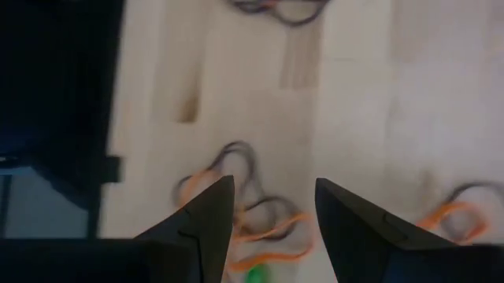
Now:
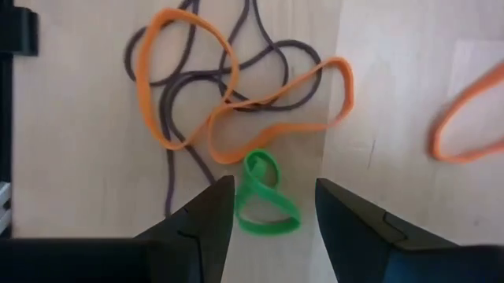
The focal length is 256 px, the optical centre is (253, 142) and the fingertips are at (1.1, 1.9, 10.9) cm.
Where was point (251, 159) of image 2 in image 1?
[251, 272]
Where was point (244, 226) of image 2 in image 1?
out of view
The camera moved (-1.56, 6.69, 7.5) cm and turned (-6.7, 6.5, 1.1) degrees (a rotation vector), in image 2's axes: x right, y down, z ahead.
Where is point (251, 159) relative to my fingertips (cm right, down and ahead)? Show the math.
Same point in image 1: (251, 272)
Lens distortion: small
Without the rotation = (251, 272) rotated by (6.7, -6.5, -1.1) degrees = (225, 237)
Shift in y = 237 - 159 = 78 px
Pixels from centre = 237 - 142 = 95 px
Depth = (focal length * move down - pixels from centre * move ahead) / shift = (256 * 6.69 - 95 * 7.5) / 78 = (1712.64 - 712.5) / 78 = 1000.14 / 78 = 12.8 cm
Right of the camera = (x - centre x) * depth / focal length = (251 - 253) * 12.8 / 256 = -0.1 cm
Down from the camera = (y - centre y) * depth / focal length = (159 - 142) * 12.8 / 256 = 0.9 cm
Offset = (right, down, depth) - fingertips = (-0.1, 0.9, 12.8) - (1.1, 1.9, 10.9) = (-1.2, -1.0, 1.9) cm
Would the fingertips close on that exact spot? no
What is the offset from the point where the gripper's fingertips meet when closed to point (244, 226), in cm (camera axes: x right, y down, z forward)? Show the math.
Same point in image 1: out of view, so can't triangulate
Estimated depth: about 12.5 cm
Right of the camera = (x - centre x) * depth / focal length = (244 - 253) * 12.5 / 256 = -0.4 cm
Down from the camera = (y - centre y) * depth / focal length = (226 - 142) * 12.5 / 256 = 4.1 cm
Offset = (right, down, depth) - fingertips = (-0.4, 4.1, 12.5) - (1.1, 1.9, 10.9) = (-1.5, 2.2, 1.6) cm
Would the fingertips close on that exact spot? no
